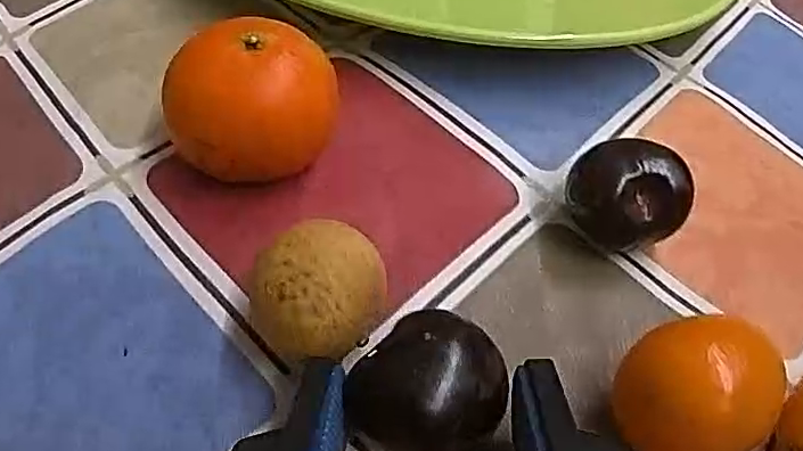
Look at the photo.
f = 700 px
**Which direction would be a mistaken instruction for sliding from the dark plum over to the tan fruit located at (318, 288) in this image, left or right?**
Right

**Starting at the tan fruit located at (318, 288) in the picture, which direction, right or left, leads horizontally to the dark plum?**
Right

